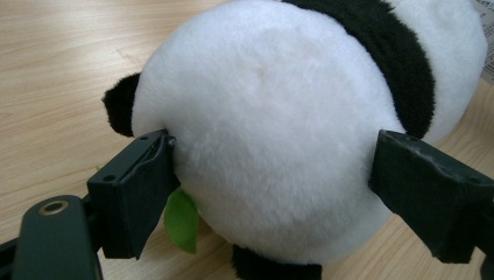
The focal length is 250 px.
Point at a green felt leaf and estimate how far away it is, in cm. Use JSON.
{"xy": [181, 219], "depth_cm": 11.5}
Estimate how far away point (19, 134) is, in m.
0.17
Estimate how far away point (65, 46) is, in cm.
23.2
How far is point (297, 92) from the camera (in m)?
0.09
